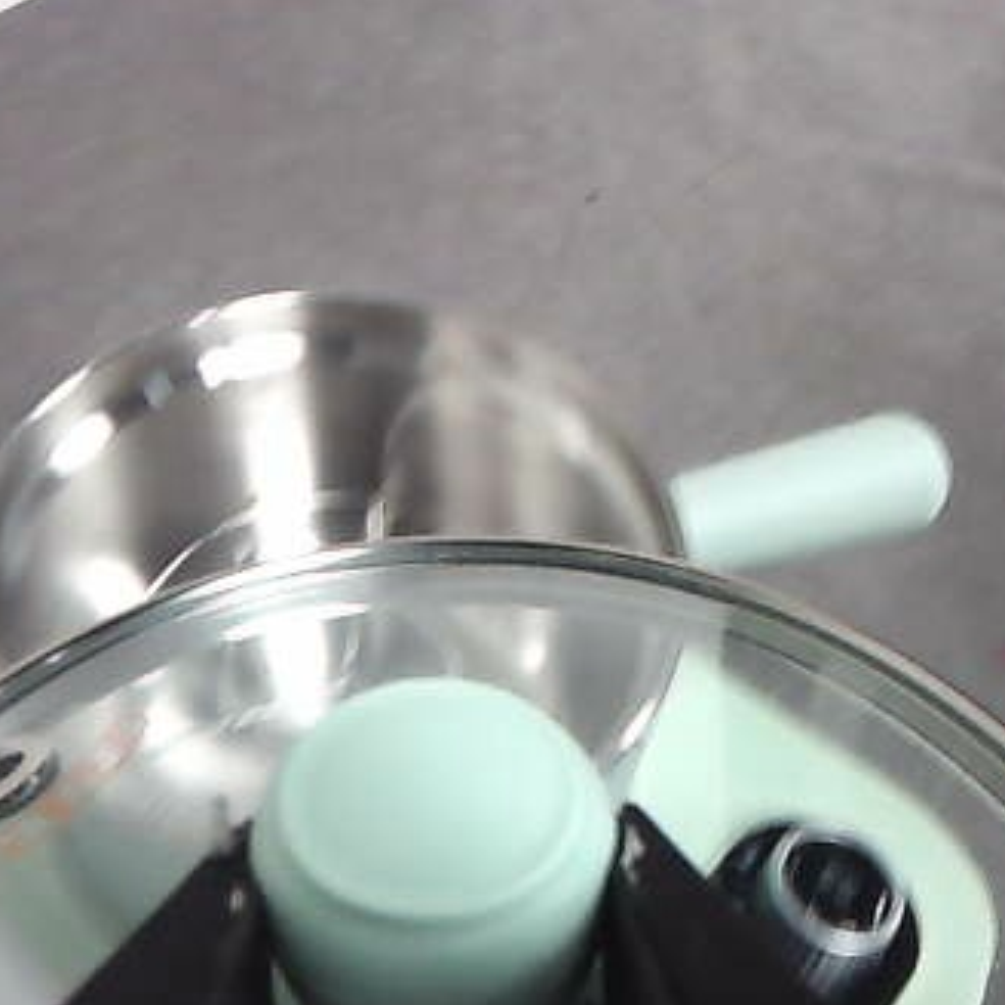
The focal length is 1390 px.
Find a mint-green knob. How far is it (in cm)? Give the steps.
Pixel: (436, 834)
Edges: (261, 816), (589, 925)
Apparent span = sqrt((589 - 261)^2 + (925 - 816)^2) = 346 px
Actual span: about 2.7 cm
Distance = focal length * actual span / apparent span = 1390 * 2.7 / 346 = 10.8 cm
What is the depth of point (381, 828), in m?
0.106
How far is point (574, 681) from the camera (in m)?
0.194
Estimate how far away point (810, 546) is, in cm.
35.2
